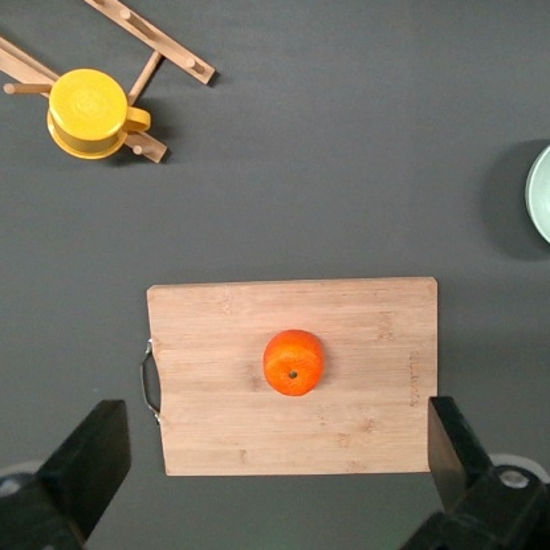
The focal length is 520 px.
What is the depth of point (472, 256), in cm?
58.4
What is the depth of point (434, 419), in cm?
14.2
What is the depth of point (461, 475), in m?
0.116
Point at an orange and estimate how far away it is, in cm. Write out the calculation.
Location: (292, 361)
Edges: (293, 329), (293, 395)
Size in pixels = 395 - 329 = 66 px
Physical size ~ 7.1 cm
Distance from the camera = focal length * physical size / size in pixels = 520 * 7.1 / 66 = 55.9 cm
